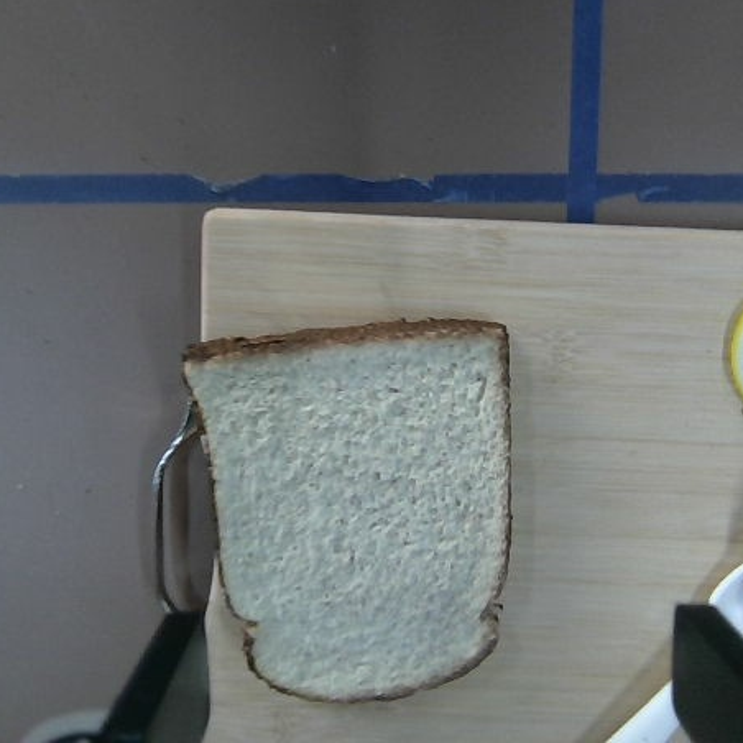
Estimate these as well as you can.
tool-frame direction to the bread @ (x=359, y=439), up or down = Up.
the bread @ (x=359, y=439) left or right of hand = Left.
